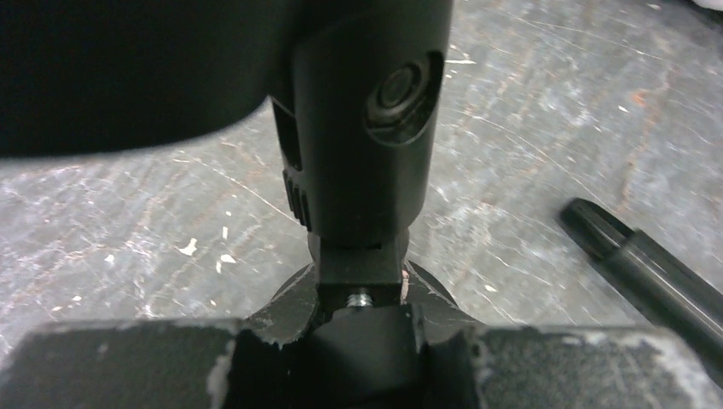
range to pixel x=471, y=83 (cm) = 29
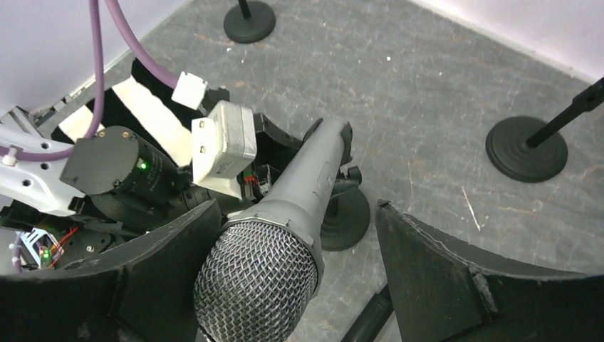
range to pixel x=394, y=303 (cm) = 12
